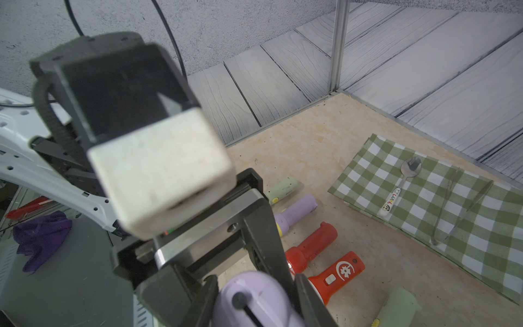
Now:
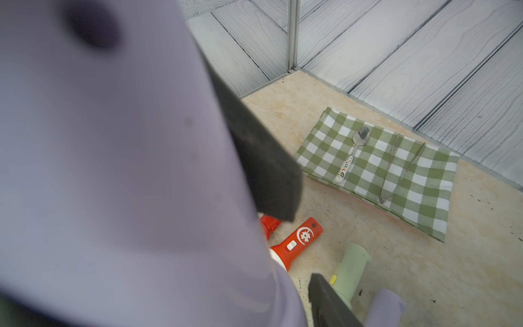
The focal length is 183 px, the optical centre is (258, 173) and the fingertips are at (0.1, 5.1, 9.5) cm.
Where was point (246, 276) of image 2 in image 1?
out of view
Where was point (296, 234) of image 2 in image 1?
[335, 268]
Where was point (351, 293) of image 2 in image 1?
out of view
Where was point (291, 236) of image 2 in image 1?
[330, 269]
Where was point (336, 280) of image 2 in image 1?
[379, 325]
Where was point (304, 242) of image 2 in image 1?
[344, 278]
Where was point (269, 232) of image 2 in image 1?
[307, 261]
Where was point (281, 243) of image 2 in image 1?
[319, 275]
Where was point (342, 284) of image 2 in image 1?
out of view
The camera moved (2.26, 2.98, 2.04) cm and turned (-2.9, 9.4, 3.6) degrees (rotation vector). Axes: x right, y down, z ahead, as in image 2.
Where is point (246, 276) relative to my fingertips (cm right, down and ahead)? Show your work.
Same point in image 1: out of view, so can't triangulate
Depth by eye: about 5.2 cm
Right of the camera: about -0.3 cm
Down from the camera: about 2.7 cm
Offset = (right, down, depth) - fingertips = (-0.3, 2.7, 5.2) - (0.1, 5.1, 9.5) = (-0.4, -2.4, -4.3) cm
Between the fingers? no
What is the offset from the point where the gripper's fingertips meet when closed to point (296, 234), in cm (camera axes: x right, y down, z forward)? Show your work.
Same point in image 1: (335, 268)
Lens distortion: small, but non-square pixels can throw off triangulation
Depth by eye: about 33.7 cm
Right of the camera: about 7.0 cm
Down from the camera: about 10.4 cm
Offset = (right, down, depth) - fingertips = (7.0, 10.4, 33.7) - (0.1, 5.1, 9.5) = (6.9, 5.3, 24.2) cm
Between the fingers? no
